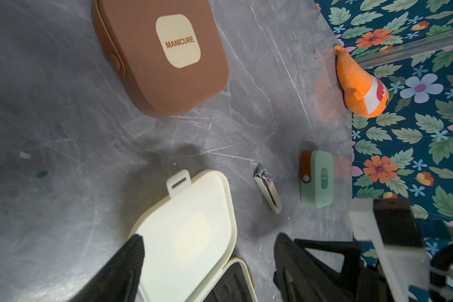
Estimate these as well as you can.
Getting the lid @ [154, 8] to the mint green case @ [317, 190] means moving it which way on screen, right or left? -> right
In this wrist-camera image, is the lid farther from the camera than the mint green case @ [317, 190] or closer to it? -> closer
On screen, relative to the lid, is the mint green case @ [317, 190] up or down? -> down
